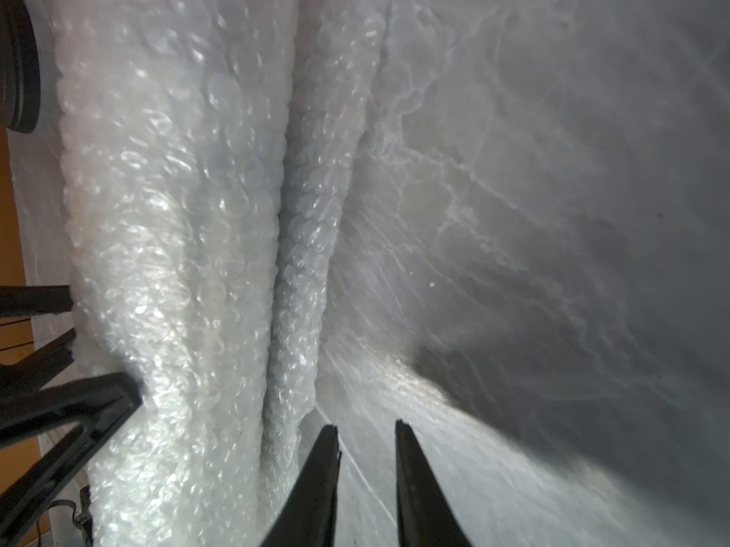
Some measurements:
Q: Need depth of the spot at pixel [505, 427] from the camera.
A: 9.9 cm.
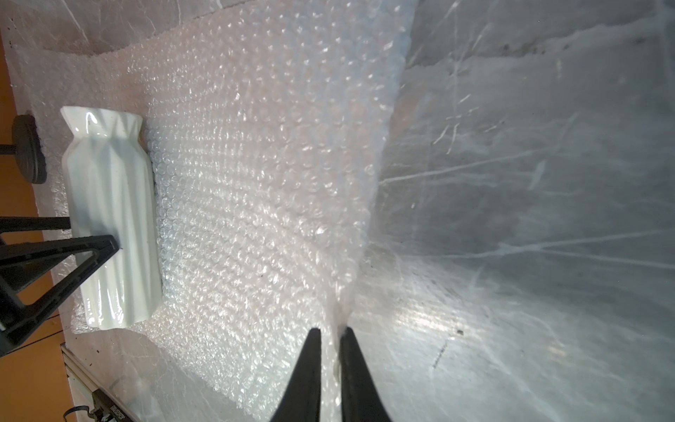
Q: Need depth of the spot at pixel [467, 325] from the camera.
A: 11.4 cm.
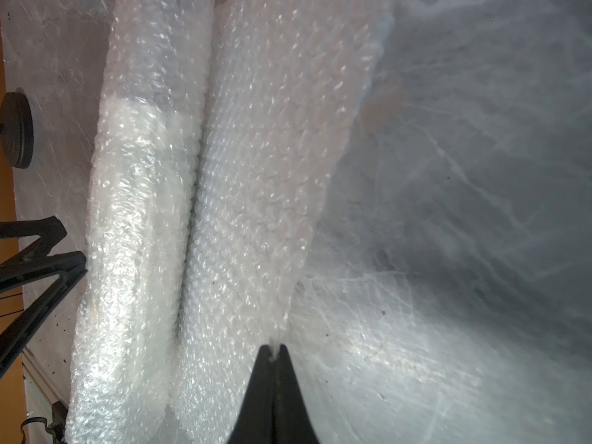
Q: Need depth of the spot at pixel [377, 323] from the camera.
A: 13.1 cm.
